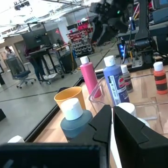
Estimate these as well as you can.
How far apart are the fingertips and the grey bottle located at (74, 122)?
~5.0 inches.
